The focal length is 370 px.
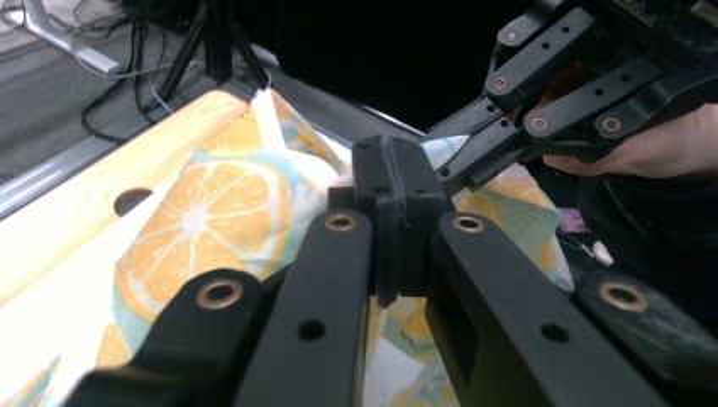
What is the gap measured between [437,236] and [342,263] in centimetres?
2.3

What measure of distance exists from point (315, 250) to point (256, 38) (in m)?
1.69

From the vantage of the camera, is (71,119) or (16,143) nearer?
(16,143)

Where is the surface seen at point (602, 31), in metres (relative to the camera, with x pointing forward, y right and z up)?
(0.141, 0.094, 0.067)

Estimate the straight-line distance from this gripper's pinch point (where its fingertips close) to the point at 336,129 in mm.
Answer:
1504

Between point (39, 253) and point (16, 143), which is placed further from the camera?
point (16, 143)

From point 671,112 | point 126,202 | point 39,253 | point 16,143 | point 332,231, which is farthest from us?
point 16,143

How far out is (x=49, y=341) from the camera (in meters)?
0.32

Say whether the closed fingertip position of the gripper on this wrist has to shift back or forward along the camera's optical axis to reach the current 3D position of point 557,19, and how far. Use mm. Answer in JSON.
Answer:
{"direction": "forward", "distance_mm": 40}

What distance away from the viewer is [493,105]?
0.14 metres

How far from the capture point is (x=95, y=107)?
1329mm

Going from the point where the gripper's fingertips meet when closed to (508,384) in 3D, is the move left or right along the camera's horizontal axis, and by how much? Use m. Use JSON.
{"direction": "right", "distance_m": 0.017}

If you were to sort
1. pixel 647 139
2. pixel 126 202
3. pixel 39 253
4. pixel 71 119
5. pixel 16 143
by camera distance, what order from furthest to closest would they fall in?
pixel 71 119
pixel 16 143
pixel 126 202
pixel 39 253
pixel 647 139

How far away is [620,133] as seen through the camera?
124 mm

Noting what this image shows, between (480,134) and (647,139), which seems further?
(647,139)

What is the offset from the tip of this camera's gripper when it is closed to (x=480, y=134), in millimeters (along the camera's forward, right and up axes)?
(24, 39, 20)

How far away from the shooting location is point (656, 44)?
128 mm

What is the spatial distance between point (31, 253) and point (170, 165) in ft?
0.59

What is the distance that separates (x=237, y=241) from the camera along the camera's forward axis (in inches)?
4.23

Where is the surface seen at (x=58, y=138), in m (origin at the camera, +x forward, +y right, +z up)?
(1.206, -0.995, 0.217)

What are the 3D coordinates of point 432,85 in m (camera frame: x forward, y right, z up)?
(1.316, 0.264, 0.423)

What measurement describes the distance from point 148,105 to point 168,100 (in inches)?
3.01

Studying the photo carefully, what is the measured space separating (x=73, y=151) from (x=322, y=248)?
1.46 metres

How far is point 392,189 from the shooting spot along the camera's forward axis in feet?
0.30

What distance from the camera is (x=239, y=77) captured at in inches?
64.35

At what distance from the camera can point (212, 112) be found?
1.931 feet

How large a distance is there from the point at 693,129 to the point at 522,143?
9.1 centimetres
